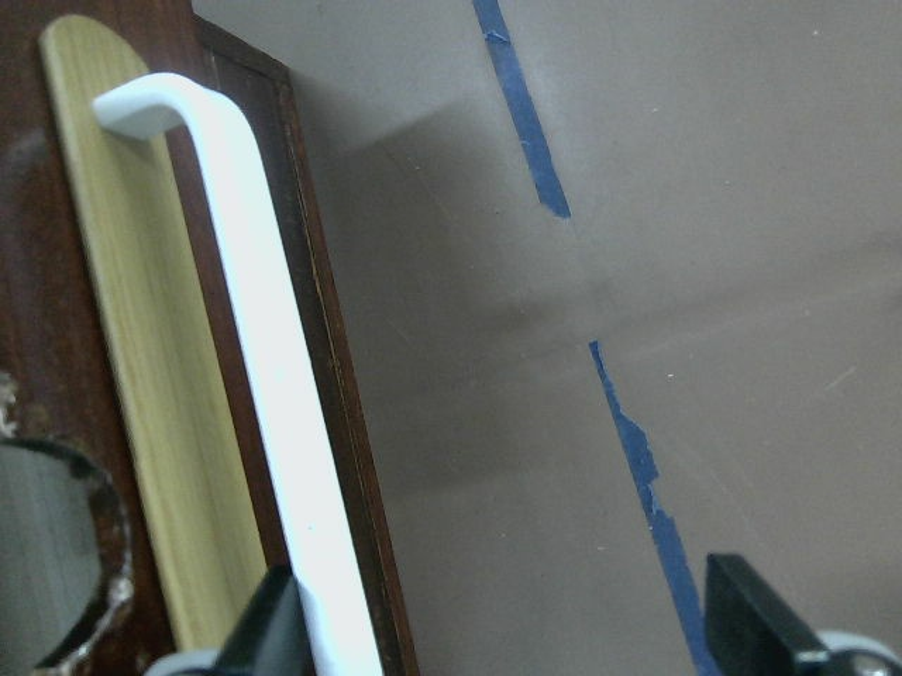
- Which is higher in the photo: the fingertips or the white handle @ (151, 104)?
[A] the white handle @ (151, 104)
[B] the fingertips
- [A] the white handle @ (151, 104)
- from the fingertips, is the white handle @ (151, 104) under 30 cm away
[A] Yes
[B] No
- [A] Yes
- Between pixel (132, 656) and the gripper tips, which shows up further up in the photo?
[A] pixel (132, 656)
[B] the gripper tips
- [B] the gripper tips
